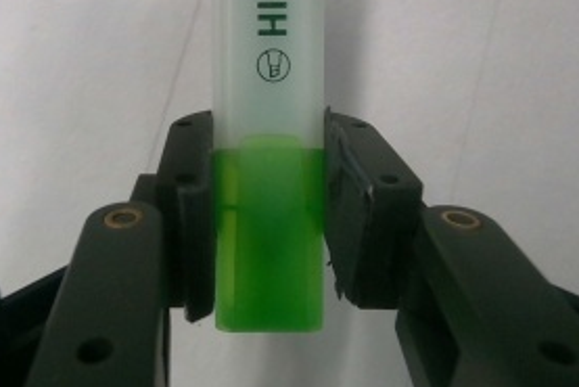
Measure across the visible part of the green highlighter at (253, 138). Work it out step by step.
True size ~ 2.2 cm
Edges: (214, 138), (322, 138)
Apparent size = 322 - 214 = 108 px
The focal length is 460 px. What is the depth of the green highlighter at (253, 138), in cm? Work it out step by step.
Depth = focal length * true size / apparent size = 460 * 2.2 / 108 = 9.4 cm
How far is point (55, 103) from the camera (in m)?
0.161
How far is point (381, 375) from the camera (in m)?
0.127
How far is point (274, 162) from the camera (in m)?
0.090
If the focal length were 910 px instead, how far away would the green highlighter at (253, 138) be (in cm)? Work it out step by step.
Depth = focal length * true size / apparent size = 910 * 2.2 / 108 = 18.5 cm
